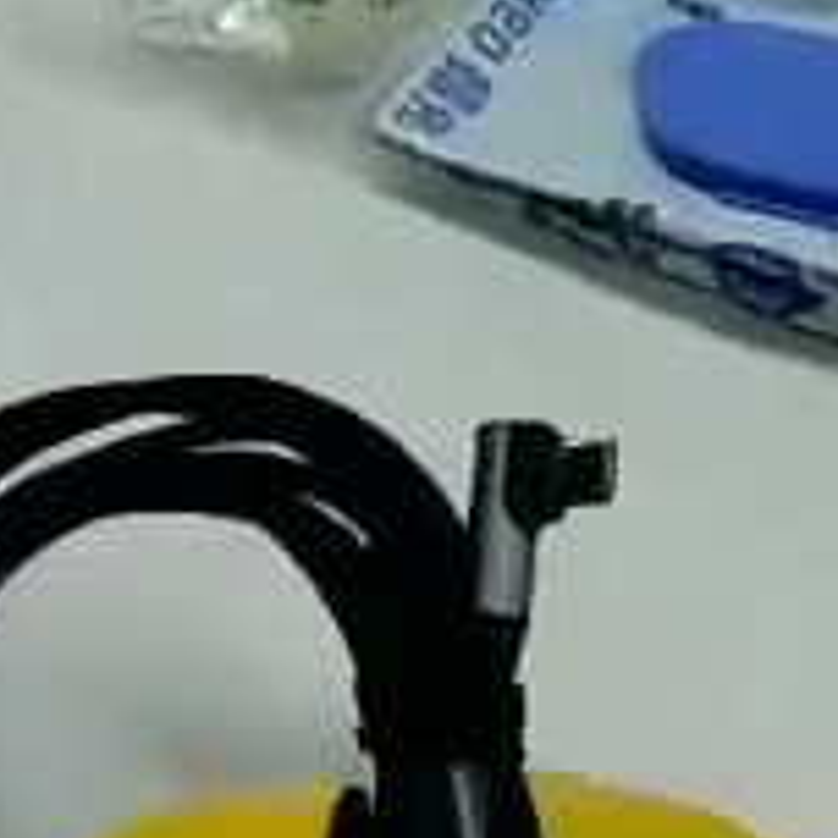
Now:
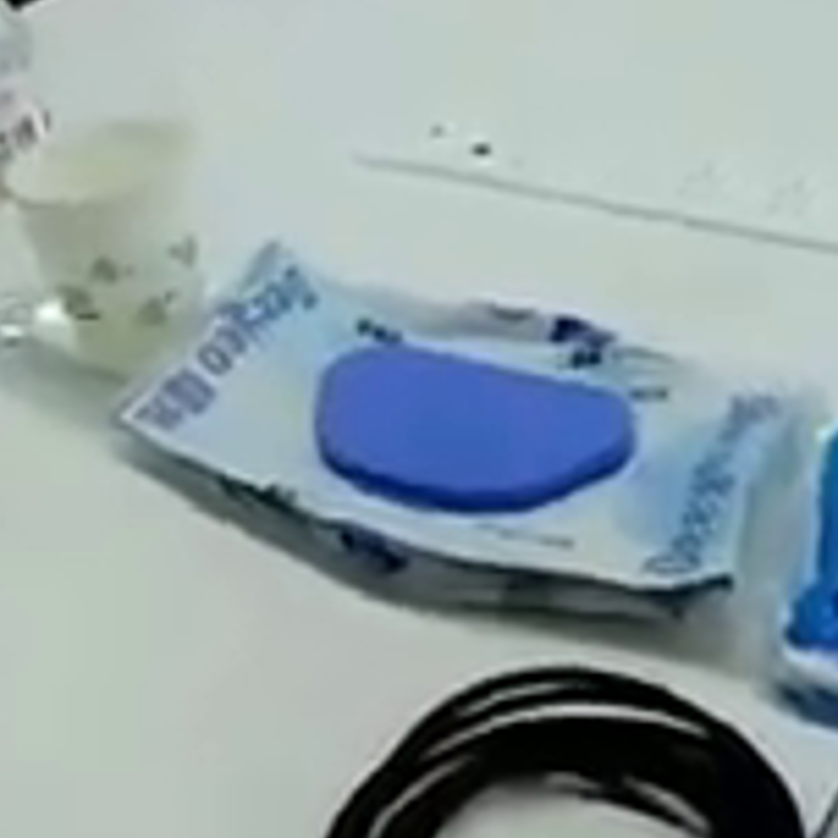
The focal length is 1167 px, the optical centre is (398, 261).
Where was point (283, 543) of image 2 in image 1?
[619, 282]
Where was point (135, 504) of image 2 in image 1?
[405, 234]
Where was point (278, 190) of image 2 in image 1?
out of view
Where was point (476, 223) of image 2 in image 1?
out of view
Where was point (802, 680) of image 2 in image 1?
out of view
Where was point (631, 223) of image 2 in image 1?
out of view
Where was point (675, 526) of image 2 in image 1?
out of view
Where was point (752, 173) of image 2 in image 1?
out of view
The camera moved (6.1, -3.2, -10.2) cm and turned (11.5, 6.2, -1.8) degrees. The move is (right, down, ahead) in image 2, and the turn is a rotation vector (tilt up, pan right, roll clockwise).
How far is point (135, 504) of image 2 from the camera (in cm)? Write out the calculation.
In image 1: (405, 234)
Lens distortion: too large to triangulate
Depth ≈ 39.4 cm
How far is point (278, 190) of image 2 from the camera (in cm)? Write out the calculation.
In image 1: out of view, so can't triangulate
Depth ≈ 58.9 cm
